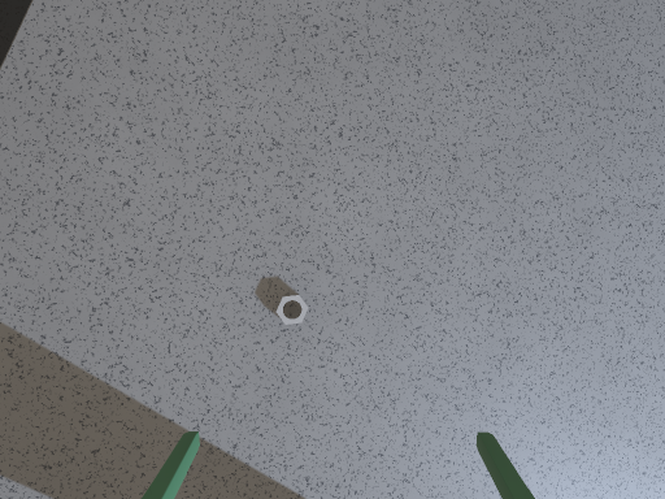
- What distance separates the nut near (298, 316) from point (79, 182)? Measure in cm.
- Somewhere around 16.6cm.
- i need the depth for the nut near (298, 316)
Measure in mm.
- 268mm from the camera.
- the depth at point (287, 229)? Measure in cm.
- Approximately 27.4cm.
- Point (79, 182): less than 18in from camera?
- Yes
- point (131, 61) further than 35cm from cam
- No
